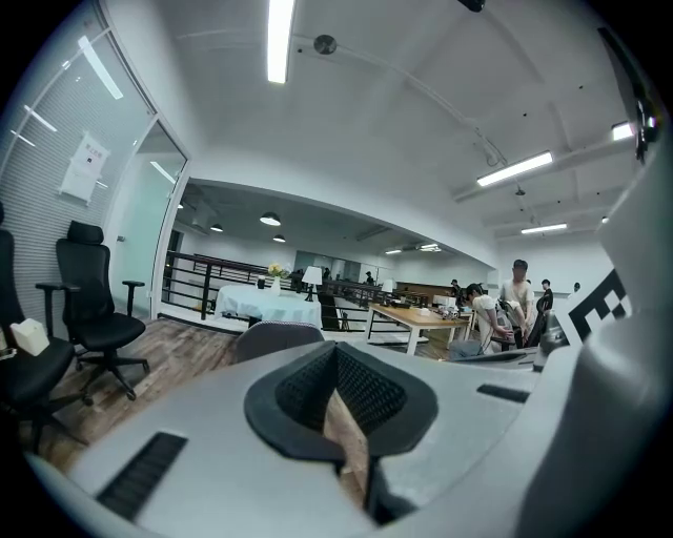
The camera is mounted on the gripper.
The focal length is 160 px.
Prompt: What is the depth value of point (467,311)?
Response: 278.4 cm

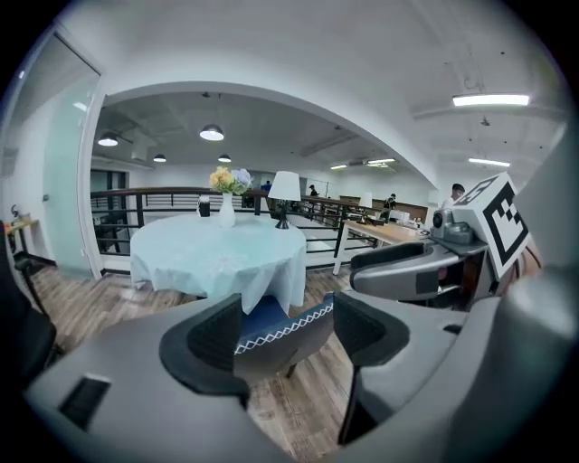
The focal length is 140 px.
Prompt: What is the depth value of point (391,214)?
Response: 290.2 cm

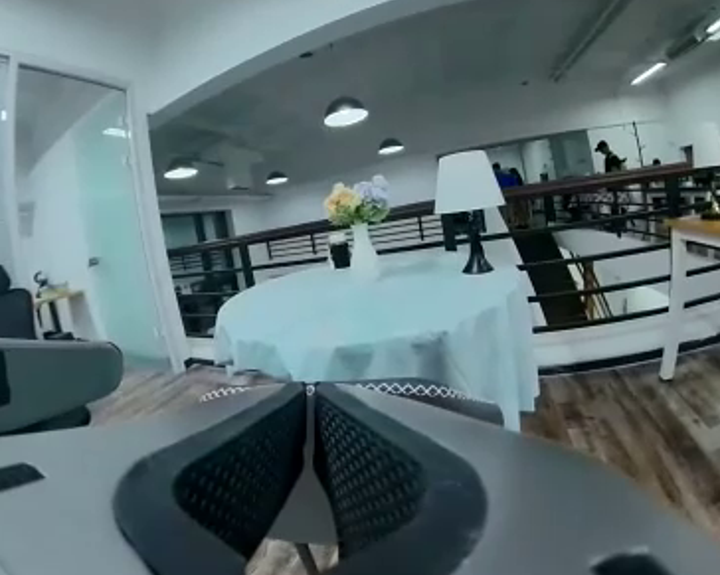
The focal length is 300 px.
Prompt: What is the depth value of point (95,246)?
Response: 202.8 cm

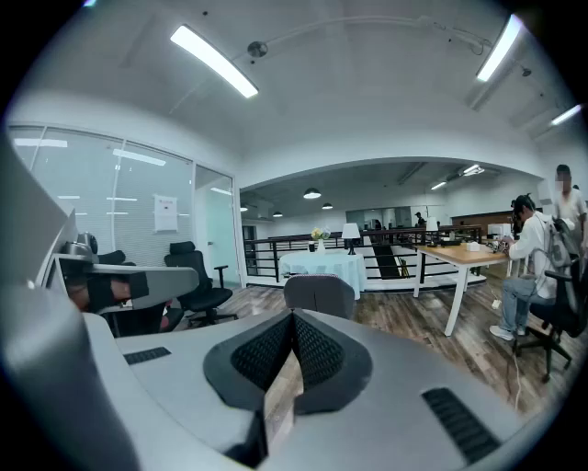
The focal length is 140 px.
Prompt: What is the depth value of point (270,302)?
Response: 209.8 cm

